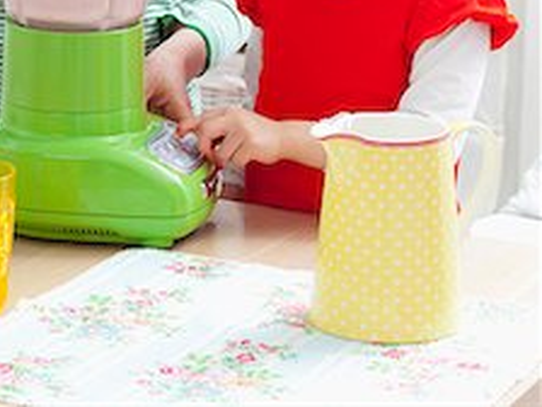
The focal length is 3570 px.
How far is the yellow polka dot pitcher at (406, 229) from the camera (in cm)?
280.2
